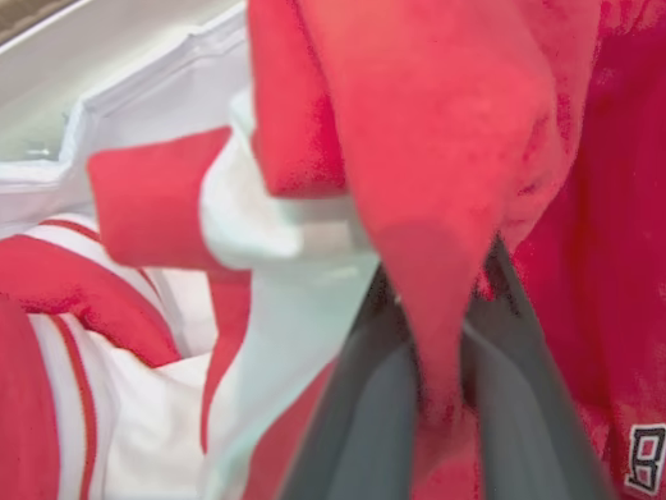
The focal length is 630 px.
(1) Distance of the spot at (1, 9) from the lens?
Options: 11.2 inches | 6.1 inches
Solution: 6.1 inches
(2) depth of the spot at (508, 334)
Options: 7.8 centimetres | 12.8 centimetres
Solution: 7.8 centimetres
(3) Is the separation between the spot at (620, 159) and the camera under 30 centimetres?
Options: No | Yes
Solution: Yes
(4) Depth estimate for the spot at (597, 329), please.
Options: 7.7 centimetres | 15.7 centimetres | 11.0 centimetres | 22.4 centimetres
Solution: 15.7 centimetres
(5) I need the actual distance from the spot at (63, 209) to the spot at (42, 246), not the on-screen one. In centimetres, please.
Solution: 1.4 centimetres
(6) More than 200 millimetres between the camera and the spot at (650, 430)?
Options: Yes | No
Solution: No
